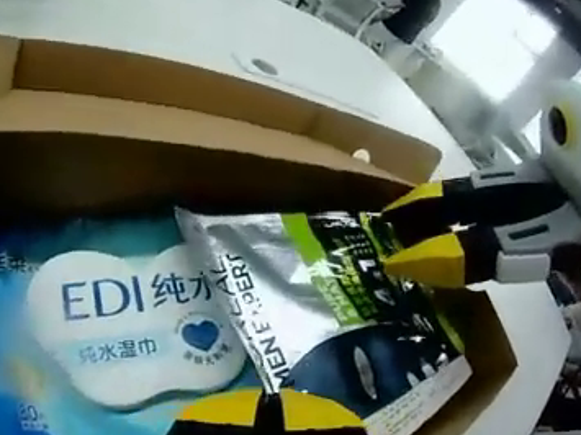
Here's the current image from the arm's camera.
Query: Give me the range from the camera to pixel 303,241. Report lengths in cm.
Result: 17.8 cm.
Query: i need the depth for pixel 251,417
Report lengths in cm.
Result: 8.1 cm.
Query: Give me the depth of pixel 413,170. Report lengths in cm.
Result: 27.1 cm.
Query: how far between pixel 303,241 and pixel 467,90
Report lengths in cm.
Result: 493.6 cm.
